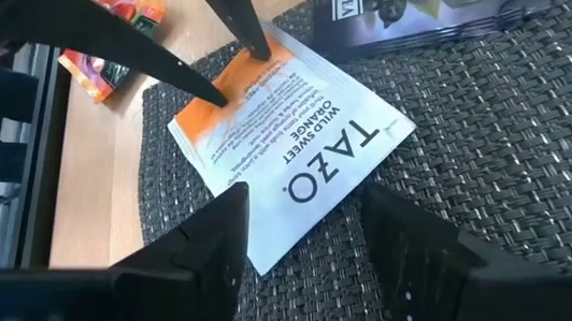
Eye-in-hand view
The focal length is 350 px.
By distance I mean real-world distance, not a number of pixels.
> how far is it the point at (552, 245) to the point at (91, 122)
A straight line from the point at (552, 245) to the point at (91, 122) would be 0.203 metres long.
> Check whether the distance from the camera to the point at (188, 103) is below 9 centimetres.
No
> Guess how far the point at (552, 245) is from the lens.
From the lens, the point at (552, 245) is about 0.089 metres away.
